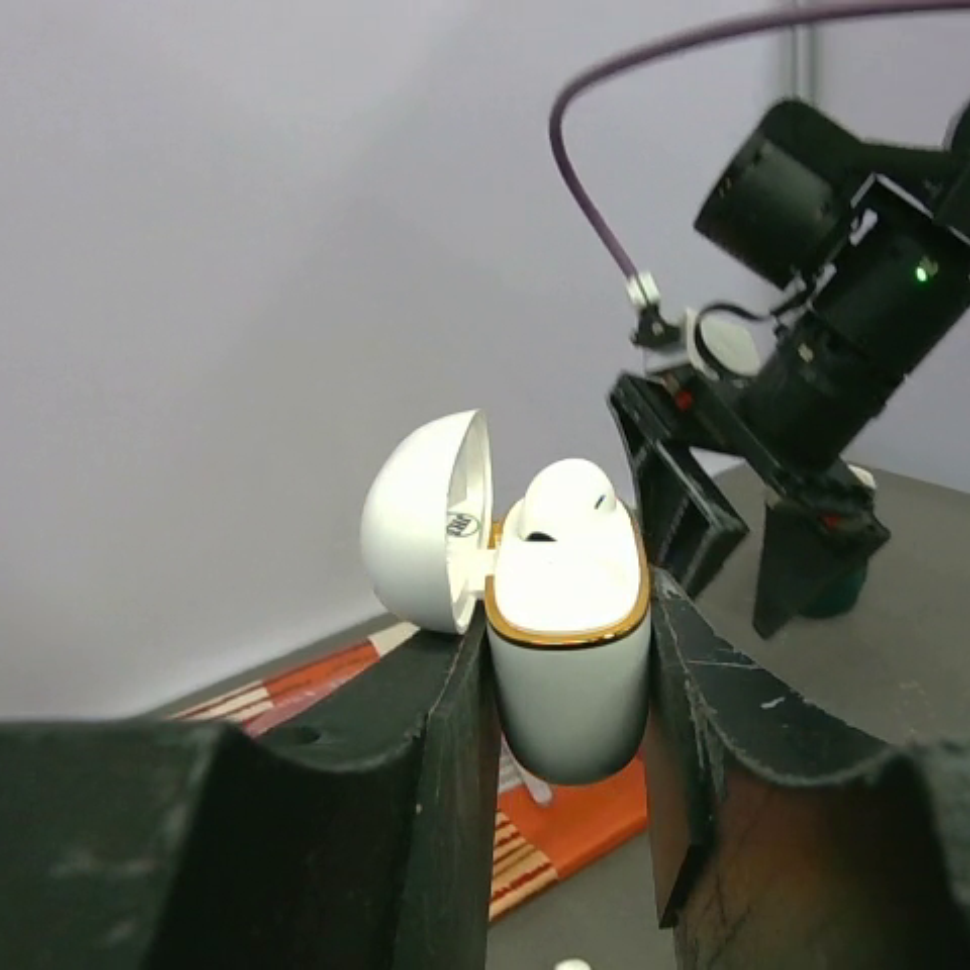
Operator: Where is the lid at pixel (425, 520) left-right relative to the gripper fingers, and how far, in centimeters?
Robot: Left by 2 cm.
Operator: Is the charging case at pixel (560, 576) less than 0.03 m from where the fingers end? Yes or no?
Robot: No.
